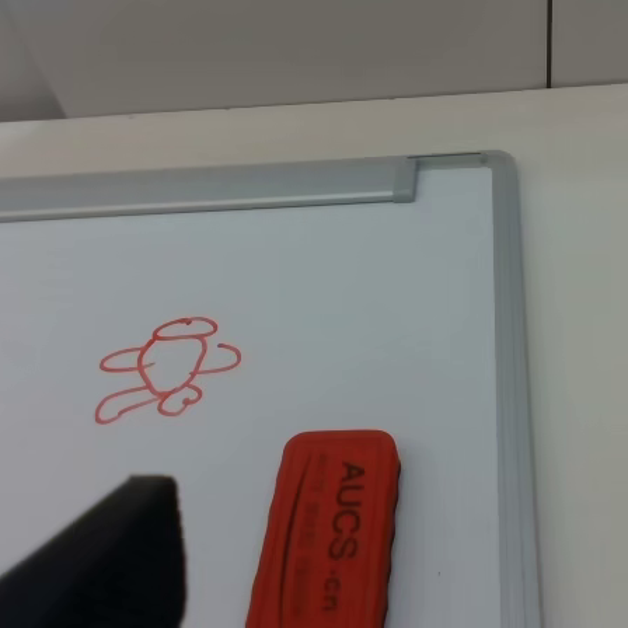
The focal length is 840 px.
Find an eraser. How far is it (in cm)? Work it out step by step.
Location: (324, 568)
Edges: (268, 525), (393, 536)
Size in pixels = √((393 - 268)² + (536 - 525)²) = 125 px
Physical size ≈ 5.9 cm
Distance = focal length × physical size / size in pixels = 840 × 5.9 / 125 = 39.6 cm
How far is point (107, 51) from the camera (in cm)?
68.5
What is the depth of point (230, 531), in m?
0.420
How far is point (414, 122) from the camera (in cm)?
67.7
